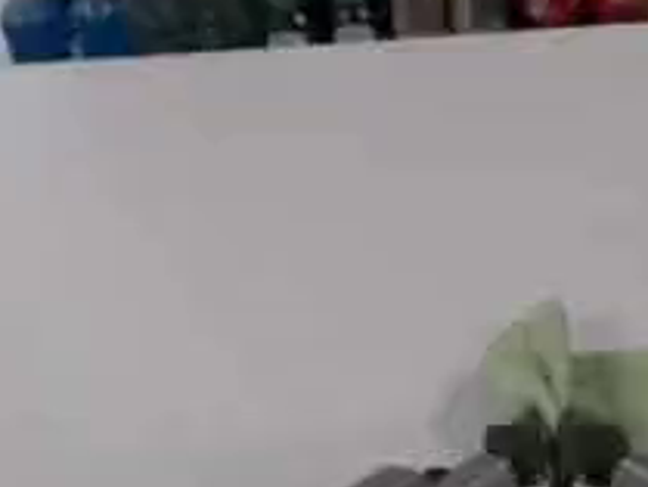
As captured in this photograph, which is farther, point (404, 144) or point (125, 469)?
point (404, 144)

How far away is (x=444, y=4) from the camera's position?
113.3 cm

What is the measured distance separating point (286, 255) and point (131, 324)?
46mm

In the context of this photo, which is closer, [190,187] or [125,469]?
[125,469]

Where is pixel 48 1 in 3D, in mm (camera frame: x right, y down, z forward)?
(-300, -271, 1187)

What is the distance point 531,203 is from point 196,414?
0.376 feet

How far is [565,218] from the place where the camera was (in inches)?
11.41

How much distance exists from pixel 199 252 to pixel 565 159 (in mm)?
115

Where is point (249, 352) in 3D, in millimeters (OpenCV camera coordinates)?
(-18, 27, 269)

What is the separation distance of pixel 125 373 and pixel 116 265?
4.8 centimetres

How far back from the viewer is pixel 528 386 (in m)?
0.237

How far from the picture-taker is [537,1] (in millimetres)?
1108

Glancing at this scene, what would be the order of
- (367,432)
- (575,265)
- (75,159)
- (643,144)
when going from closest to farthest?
(367,432)
(575,265)
(643,144)
(75,159)

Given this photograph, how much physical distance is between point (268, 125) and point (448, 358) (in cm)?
13.8

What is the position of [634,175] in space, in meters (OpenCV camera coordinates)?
(0.095, -0.021, 0.303)

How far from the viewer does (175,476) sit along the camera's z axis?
24.0cm

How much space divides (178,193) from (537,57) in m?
0.141

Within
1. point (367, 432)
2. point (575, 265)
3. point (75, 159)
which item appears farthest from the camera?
point (75, 159)

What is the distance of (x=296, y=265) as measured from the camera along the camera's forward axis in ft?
0.968

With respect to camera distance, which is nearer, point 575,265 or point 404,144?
point 575,265

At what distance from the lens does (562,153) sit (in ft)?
1.047

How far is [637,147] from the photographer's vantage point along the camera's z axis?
314 millimetres

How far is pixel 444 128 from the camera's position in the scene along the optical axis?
344 mm
